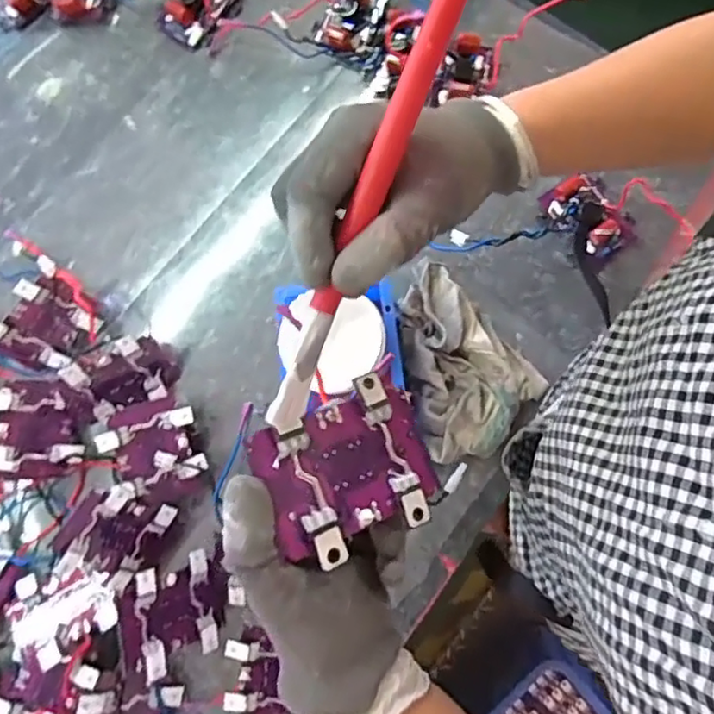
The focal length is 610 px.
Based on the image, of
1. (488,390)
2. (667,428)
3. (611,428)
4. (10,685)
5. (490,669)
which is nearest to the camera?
(667,428)

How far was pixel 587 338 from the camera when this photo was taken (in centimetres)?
61.4

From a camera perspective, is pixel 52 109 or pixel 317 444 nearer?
pixel 317 444

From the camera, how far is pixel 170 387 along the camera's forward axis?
688 mm

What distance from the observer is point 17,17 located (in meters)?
0.758

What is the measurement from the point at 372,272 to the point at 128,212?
528 millimetres

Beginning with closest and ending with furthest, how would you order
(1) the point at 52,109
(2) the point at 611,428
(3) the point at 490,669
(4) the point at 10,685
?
(2) the point at 611,428
(4) the point at 10,685
(1) the point at 52,109
(3) the point at 490,669

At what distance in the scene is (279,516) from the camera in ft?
1.045

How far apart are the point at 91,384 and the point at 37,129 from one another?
13.11 inches

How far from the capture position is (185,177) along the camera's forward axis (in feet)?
2.315

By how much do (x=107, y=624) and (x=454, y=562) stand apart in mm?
327

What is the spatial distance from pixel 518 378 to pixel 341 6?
1.548 feet

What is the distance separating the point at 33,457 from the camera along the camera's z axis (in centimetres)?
66.6

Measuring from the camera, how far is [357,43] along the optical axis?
0.679 m

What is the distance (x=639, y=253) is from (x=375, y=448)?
426 mm

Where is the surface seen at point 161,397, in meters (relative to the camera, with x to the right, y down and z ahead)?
(-0.196, 0.034, 0.679)

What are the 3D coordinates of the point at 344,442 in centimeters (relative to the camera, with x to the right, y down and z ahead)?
(-0.4, 4.3, 34.1)

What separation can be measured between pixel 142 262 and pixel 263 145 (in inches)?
7.45

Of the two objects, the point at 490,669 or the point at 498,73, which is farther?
the point at 490,669

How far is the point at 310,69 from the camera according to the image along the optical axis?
27.78 inches

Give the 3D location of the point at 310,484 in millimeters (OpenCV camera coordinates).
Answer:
(-20, 61, 328)

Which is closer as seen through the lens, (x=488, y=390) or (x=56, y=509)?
(x=488, y=390)

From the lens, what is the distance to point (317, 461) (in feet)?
1.092
